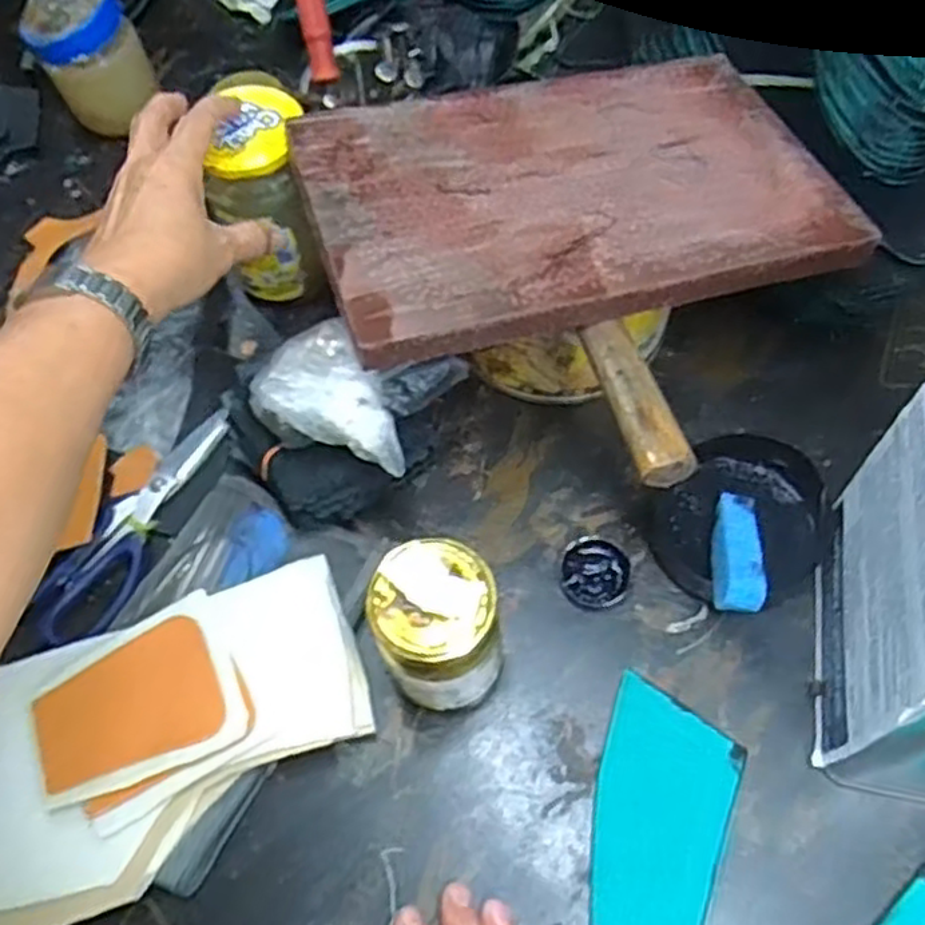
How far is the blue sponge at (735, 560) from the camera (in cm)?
46.0
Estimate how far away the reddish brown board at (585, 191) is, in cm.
46.9
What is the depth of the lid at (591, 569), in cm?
49.8
